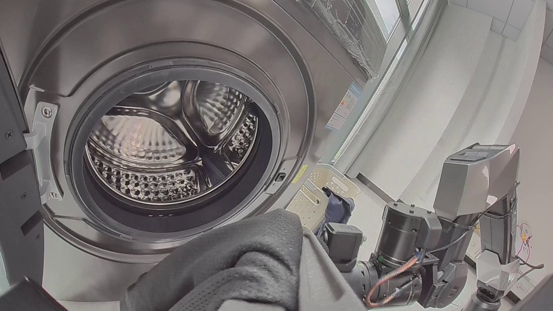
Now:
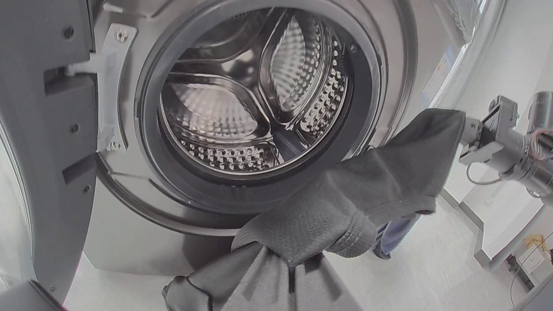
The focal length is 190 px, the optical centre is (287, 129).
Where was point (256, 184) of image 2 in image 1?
[181, 213]
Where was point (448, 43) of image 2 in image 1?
[351, 81]
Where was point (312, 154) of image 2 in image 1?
[231, 182]
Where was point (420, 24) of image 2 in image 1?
[318, 73]
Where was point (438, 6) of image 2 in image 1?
[338, 53]
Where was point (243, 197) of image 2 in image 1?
[169, 226]
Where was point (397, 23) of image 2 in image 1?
[293, 75]
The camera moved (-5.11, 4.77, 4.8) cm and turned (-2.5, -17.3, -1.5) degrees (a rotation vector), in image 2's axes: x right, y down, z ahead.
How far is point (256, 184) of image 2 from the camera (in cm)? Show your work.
In image 1: (181, 213)
Lens distortion: too large to triangulate
Depth by eye ≈ 35.2 cm
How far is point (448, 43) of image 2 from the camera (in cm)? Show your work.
In image 1: (351, 81)
Lens distortion: too large to triangulate
Depth by eye ≈ 25.5 cm
